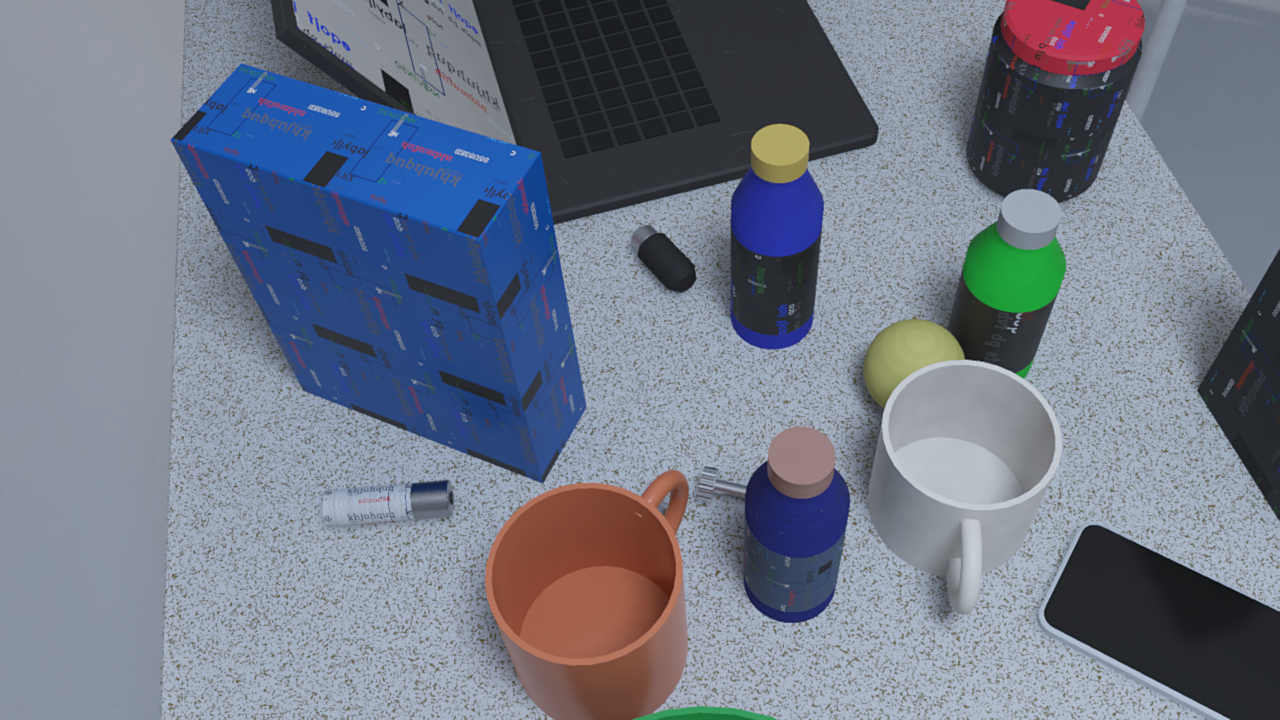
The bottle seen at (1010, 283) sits 62.3 centimetres from the camera.
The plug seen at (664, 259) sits 74.2 centimetres from the camera.
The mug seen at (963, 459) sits 66.8 centimetres from the camera.
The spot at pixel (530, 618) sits 62.9 centimetres from the camera.
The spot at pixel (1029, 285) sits 62.2 centimetres from the camera.
